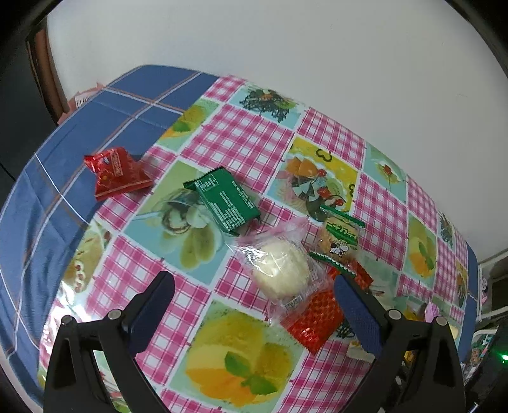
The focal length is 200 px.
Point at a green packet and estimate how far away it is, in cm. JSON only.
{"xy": [225, 202], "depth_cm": 19.8}
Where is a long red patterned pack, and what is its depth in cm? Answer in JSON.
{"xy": [316, 313], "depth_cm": 18.5}
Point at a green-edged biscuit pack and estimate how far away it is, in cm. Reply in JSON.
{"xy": [340, 245], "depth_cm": 20.0}
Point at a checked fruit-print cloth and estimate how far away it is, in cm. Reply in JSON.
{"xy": [264, 137], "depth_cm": 26.9}
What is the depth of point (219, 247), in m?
0.205
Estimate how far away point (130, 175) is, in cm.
19.1
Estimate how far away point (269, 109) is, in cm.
28.5
